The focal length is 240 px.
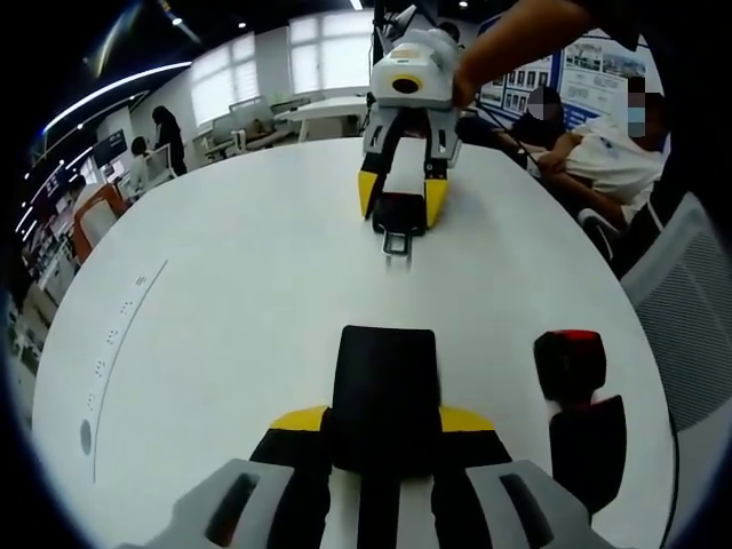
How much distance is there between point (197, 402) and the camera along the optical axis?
117mm

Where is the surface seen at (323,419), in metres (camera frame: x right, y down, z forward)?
(-0.024, 0.051, 0.092)

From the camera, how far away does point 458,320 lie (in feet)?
0.53

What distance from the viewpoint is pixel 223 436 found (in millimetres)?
106

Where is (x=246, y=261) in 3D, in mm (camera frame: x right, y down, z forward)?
(-124, -34, 203)

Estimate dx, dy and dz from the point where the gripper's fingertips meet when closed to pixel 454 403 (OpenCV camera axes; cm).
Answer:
(3.9, 0.1, 0.9)

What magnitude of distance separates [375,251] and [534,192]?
0.32 m

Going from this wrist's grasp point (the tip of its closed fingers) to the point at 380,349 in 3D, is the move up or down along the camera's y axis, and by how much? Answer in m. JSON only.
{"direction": "up", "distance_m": 0.035}

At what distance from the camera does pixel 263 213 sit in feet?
0.85

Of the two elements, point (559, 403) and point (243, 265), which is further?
point (243, 265)

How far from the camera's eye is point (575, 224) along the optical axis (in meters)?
0.27

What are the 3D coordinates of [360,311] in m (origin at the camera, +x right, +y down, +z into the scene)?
(-0.012, 0.010, 0.166)

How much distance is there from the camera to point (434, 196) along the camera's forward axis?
0.21 m

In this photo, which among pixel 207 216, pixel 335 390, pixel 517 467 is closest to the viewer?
pixel 517 467

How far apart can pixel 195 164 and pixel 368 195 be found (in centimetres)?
357.2

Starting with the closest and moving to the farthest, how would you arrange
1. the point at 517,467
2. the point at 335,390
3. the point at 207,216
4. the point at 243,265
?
the point at 517,467 → the point at 335,390 → the point at 243,265 → the point at 207,216

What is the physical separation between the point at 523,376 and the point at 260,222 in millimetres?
292

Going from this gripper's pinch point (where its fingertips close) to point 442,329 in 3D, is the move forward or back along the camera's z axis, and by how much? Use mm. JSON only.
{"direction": "forward", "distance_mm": 41}

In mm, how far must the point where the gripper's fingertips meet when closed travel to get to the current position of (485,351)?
76

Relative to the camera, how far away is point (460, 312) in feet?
0.54

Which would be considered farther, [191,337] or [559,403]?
[191,337]

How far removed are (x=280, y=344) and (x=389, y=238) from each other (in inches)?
5.14

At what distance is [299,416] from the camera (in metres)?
0.09

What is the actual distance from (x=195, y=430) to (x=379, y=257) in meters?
0.19

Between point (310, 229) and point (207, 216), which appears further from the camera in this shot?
point (207, 216)

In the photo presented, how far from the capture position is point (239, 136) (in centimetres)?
148.6

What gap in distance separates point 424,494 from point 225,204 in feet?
1.31
